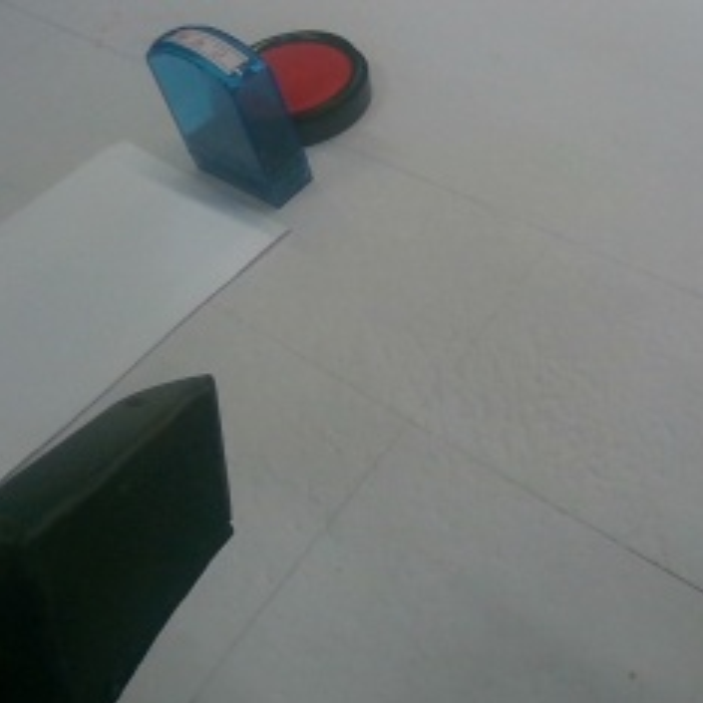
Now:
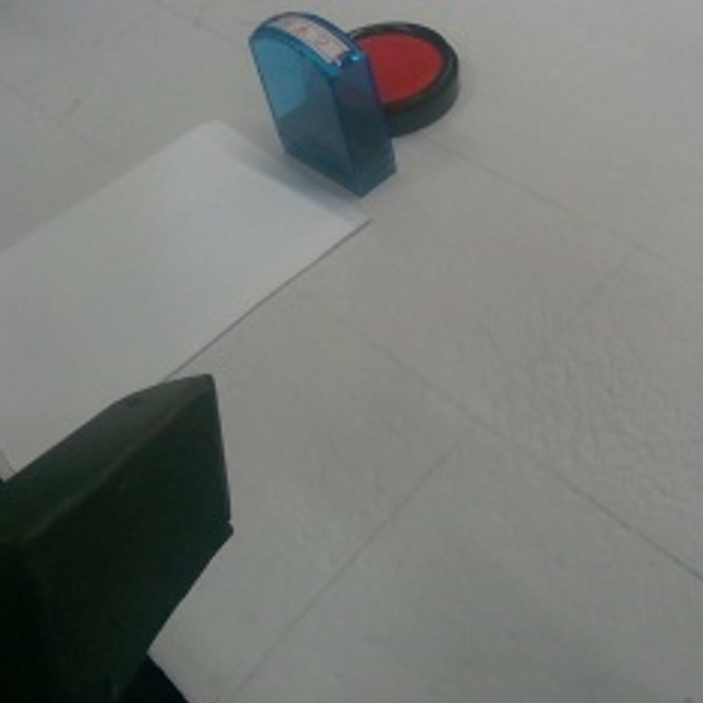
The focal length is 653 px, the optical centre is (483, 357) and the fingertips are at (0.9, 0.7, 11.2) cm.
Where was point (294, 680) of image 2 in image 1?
[238, 701]
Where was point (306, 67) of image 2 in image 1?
[207, 80]
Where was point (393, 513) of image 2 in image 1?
[329, 521]
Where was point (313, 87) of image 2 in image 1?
[217, 100]
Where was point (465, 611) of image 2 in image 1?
[407, 612]
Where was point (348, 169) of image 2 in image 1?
[262, 180]
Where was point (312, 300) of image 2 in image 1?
[234, 315]
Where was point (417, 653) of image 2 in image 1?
[362, 660]
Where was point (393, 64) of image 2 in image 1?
[301, 72]
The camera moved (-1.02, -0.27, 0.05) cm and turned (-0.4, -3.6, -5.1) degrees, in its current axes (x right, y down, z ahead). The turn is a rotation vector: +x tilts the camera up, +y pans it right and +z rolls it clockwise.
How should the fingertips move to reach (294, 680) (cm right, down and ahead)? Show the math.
In image 1: (238, 701)
Lens distortion: small
With the camera's turn undone = (238, 701) rotated by (0.4, 3.6, 5.1) degrees = (256, 667)
Parallax in x = 256 - 294 = -38 px
Pixels from centre = 256 - 483 = -227 px
Depth = (focal length * move right - pixels from centre * move ahead) / parallax = (653 * (-1.02) - (-227) * 0.05) / (-38) = (-666.06 - (-11.35)) / (-38) = -654.71 / (-38) = 17.2 cm
Right of the camera = (x - centre x) * depth / focal length = (294 - 483) * 17.2 / 653 = -5.0 cm
Down from the camera = (y - centre y) * depth / focal length = (680 - 357) * 17.2 / 653 = 8.5 cm
From the fingertips = (right, down, depth) - fingertips = (-5.0, 8.5, 17.2) - (0.9, 0.7, 11.2) = (-5.9, 7.8, 6.0) cm
Between the fingers? no
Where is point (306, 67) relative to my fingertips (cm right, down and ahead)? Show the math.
In image 1: (207, 80)
Lens distortion: small
With the camera's turn undone = (207, 80) rotated by (0.4, 3.6, 5.1) degrees = (278, 60)
Parallax in x = 278 - 306 = -28 px
Pixels from centre = 278 - 483 = -205 px
Depth = (focal length * move right - pixels from centre * move ahead) / parallax = (653 * (-1.02) - (-205) * 0.05) / (-28) = (-666.06 - (-10.25)) / (-28) = -655.81 / (-28) = 23.4 cm
Right of the camera = (x - centre x) * depth / focal length = (306 - 483) * 23.4 / 653 = -6.3 cm
Down from the camera = (y - centre y) * depth / focal length = (67 - 357) * 23.4 / 653 = -10.4 cm
From the fingertips = (right, down, depth) - fingertips = (-6.3, -10.4, 23.4) - (0.9, 0.7, 11.2) = (-7.2, -11.1, 12.2) cm
Between the fingers? no
